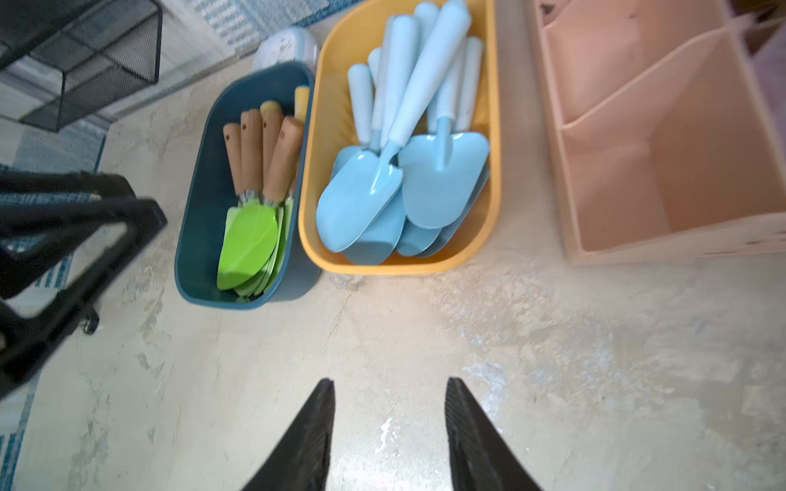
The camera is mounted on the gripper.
Treating the picture as a map oriented with south at the top, which is further south: the pale blue shovel at pixel (364, 186) or the small clock at pixel (290, 45)?

The small clock

Sweeping your gaze up the frame from its lower edge, which would you notice first, the small clock at pixel (290, 45) or the pale blue shovel at pixel (364, 186)?

The pale blue shovel

